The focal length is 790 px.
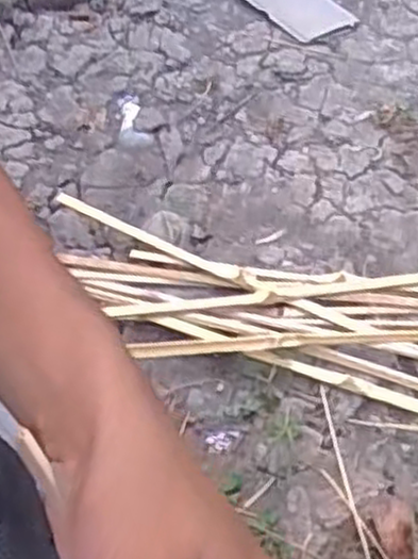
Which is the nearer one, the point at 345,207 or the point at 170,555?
the point at 170,555

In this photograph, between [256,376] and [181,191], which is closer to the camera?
[256,376]

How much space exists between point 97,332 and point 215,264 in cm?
62.3

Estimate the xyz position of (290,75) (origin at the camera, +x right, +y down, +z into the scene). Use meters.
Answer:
(0.125, -0.312, 1.172)

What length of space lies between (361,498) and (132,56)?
0.738 meters

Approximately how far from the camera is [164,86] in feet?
3.800

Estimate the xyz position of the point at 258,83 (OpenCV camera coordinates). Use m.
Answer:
(0.075, -0.296, 1.166)

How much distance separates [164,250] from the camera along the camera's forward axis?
96.8 cm

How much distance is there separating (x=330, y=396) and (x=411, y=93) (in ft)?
1.753

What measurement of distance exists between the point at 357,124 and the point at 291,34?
0.205 m

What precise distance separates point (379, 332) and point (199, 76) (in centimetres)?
50.5

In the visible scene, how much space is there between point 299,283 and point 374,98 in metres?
0.380

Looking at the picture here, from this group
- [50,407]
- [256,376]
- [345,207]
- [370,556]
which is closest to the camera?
[50,407]

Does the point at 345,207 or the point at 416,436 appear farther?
the point at 345,207

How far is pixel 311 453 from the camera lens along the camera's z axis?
2.761 ft

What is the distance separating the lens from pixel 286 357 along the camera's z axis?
889 mm

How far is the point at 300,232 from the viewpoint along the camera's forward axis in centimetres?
101.9

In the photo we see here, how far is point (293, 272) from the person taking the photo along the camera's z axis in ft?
3.164

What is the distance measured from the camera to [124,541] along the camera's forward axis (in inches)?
11.04

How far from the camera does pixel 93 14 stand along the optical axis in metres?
1.250

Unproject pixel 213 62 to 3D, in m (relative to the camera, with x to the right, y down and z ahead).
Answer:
(0.006, -0.338, 1.199)

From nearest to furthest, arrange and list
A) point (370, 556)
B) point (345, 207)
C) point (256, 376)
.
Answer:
point (370, 556) → point (256, 376) → point (345, 207)

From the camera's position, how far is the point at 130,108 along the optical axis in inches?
44.71
